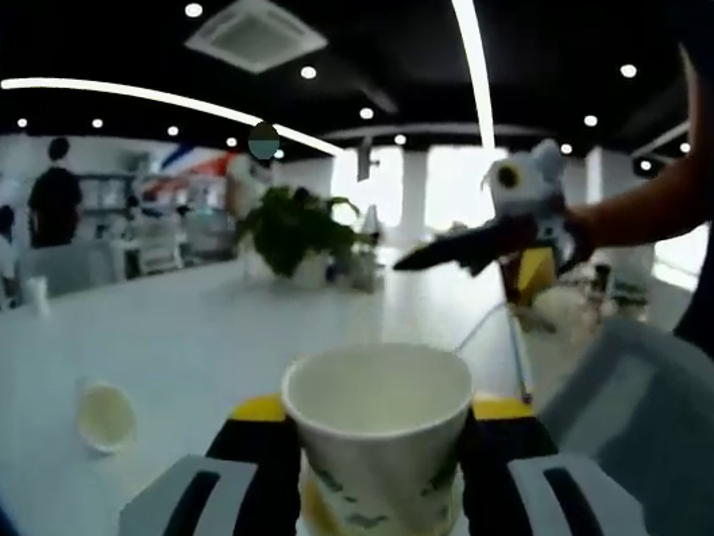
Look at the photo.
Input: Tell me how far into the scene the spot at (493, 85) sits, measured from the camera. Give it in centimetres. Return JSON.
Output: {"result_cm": 278.5}
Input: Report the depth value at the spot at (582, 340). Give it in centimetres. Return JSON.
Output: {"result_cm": 197.3}
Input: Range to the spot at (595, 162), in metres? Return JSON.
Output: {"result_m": 3.167}
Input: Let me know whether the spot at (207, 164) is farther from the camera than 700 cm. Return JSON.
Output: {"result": false}
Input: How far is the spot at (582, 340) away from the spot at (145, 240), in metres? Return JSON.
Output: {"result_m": 4.245}
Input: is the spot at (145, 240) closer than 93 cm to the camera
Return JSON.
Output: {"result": false}
